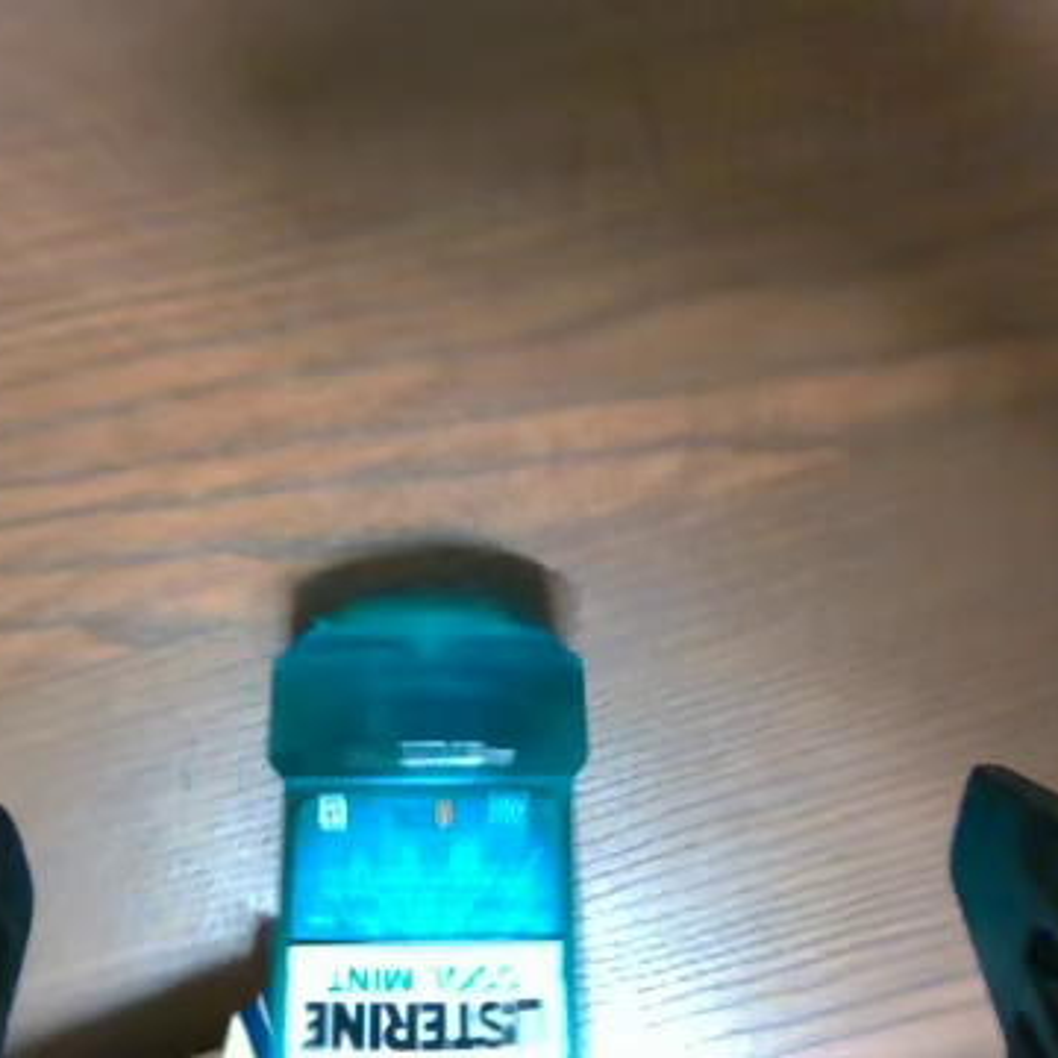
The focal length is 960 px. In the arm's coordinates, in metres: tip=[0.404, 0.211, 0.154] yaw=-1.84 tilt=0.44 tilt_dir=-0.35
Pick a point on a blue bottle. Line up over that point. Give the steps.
Blue bottle: at (430, 674)
Where the gripper would land: (445, 676)
Gap right in the image ≈ -0.003 m
Gap up in the image ≈ 0.000 m
Image right, in the arm's axes = (cos(yaw), sin(yaw)) = (cos(-1.84), sin(-1.84)) = (-0.266, -0.964)
Image up, in the arm's axes = (-sin(yaw), cos(yaw)) = (0.964, -0.266)
Move = gap right * image right + gap up * image up = -0.003 * (-0.266, -0.964) + 0.000 * (0.964, -0.266) = (0.001, 0.003) m
Target = tip + move = (0.404, 0.211) + (0.001, 0.003) = (0.405, 0.214) m
Length of the move = sqrt(0.001^2 + 0.003^2) = 0.003 m
Lined up before the move (within 0.02 m)? 0.003 < 0.02, so yes
